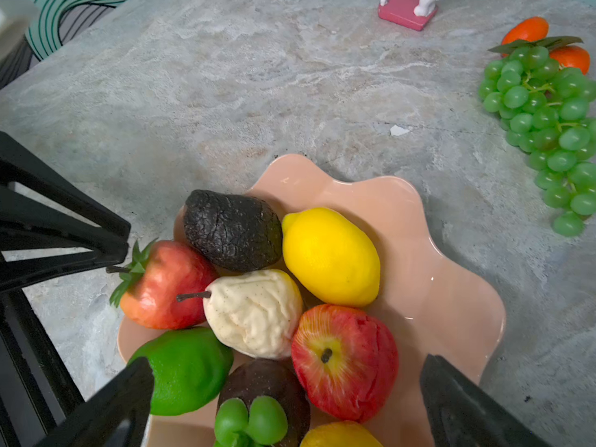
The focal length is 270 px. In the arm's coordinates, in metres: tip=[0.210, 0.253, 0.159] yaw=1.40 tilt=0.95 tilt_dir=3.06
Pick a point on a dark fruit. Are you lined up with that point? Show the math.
Dark fruit: pixel (265, 388)
Going straight down, the gripper lands at: (300, 368)
Offset right in the picture ≈ -0.020 m
Offset up in the picture ≈ -0.009 m
Picture right, in the arm's axes = (cos(yaw), sin(yaw)) = (cos(1.40), sin(1.40)) = (0.170, 0.985)
Picture up, in the arm's axes = (-sin(yaw), cos(yaw)) = (-0.985, 0.170)
Move = offset right · picture right + offset up · picture up = -0.020 · (0.170, 0.985) + (-0.009) · (-0.985, 0.170) = (0.005, -0.021) m
Target = tip + move = (0.210, 0.253) + (0.005, -0.021) = (0.215, 0.232) m
Length of the move = √(0.005² + (-0.021)²) = 0.022 m
Lined up (within 0.02 m)? 0.022 ≥ 0.02, so no
